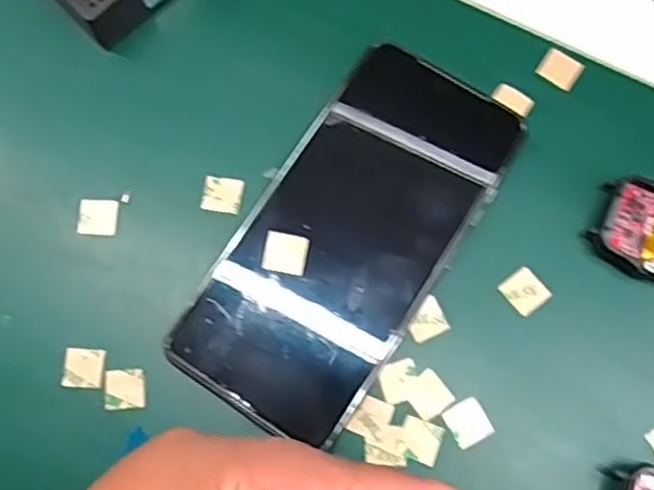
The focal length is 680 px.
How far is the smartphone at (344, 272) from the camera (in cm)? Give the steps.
Edges: (457, 79), (236, 411)
True size parallel to the image plane ≈ 16.6 cm
Size in the image = √((457 - 236)² + (411 - 79)²) = 399 px
Depth = focal length × true size / size in the image = 680 × 16.6 / 399 = 28.3 cm
